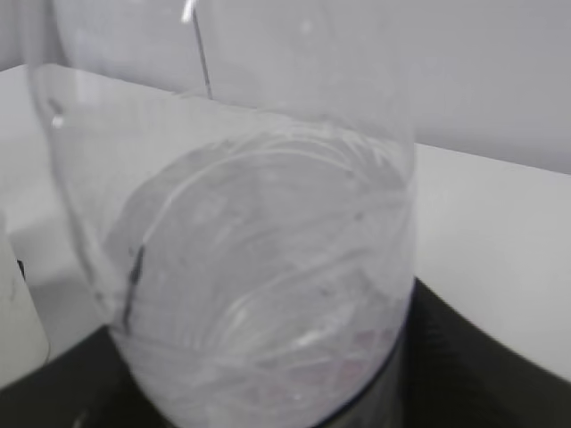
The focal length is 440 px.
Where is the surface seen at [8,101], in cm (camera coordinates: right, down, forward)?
(-38.2, -13.2, 60.4)

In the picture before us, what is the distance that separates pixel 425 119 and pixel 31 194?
349 millimetres

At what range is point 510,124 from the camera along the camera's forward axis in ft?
1.139

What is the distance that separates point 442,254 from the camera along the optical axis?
27.1 cm

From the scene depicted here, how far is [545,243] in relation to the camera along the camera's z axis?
0.269 metres

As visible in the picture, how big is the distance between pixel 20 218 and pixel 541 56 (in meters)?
0.412

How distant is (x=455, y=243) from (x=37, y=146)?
0.425m

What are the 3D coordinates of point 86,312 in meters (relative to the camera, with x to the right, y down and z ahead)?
(-0.119, 0.068, 0.260)

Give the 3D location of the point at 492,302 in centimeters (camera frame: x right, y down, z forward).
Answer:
(11.0, 5.6, 23.7)

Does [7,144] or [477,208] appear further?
[7,144]

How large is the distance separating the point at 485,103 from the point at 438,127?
4.4 centimetres

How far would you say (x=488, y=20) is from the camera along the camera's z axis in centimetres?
31.6

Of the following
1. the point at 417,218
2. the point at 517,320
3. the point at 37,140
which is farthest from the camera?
the point at 37,140

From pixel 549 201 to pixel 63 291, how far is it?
0.326 meters

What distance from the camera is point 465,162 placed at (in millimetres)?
355

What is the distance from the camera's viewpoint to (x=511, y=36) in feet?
1.027

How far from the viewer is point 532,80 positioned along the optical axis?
32.1 cm

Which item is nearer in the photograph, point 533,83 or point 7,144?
point 533,83

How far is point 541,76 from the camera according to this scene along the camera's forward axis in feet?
1.038

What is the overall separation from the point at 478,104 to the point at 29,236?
362 mm

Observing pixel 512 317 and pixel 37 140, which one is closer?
pixel 512 317

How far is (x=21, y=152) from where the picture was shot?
0.462 meters

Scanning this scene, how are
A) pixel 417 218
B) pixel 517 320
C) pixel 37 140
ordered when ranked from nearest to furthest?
pixel 517 320
pixel 417 218
pixel 37 140
